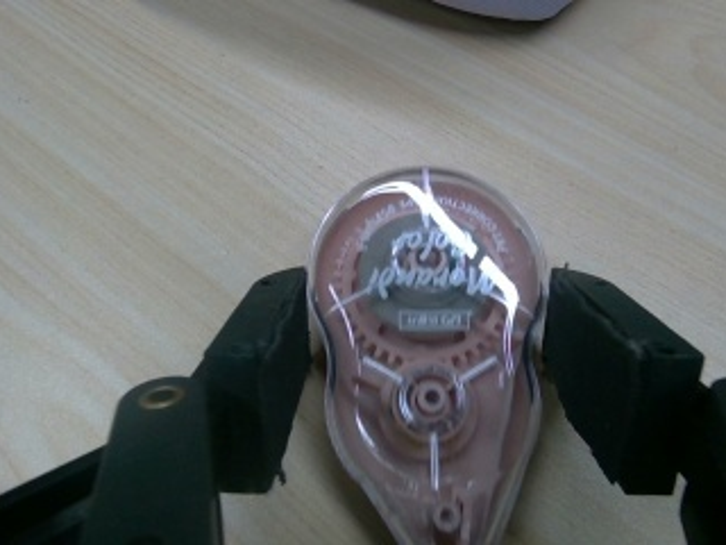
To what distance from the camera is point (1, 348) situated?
0.383 feet

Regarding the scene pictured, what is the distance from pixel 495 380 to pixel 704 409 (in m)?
0.029

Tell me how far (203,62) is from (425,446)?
0.134 metres

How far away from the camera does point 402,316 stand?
8.5cm

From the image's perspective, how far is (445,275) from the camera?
0.087m

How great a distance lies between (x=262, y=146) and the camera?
138 millimetres

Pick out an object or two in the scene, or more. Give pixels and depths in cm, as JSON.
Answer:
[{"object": "pink correction-tape dispenser", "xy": [427, 341], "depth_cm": 8.3}]

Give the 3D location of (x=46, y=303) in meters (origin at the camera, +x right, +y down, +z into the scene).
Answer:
(-0.076, 0.007, 0.121)

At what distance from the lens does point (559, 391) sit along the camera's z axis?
85mm

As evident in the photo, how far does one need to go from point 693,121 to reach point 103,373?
16.7cm

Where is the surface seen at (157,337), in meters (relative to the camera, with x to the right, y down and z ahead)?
(-0.047, 0.015, 0.116)

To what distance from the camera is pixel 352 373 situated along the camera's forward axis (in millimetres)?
83

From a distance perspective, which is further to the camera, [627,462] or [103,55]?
[103,55]

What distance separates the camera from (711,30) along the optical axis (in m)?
0.151

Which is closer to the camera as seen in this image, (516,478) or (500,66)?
(516,478)

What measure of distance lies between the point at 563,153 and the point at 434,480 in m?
0.097

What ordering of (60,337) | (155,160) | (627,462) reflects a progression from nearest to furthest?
(627,462), (60,337), (155,160)

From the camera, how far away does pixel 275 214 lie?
0.128 meters
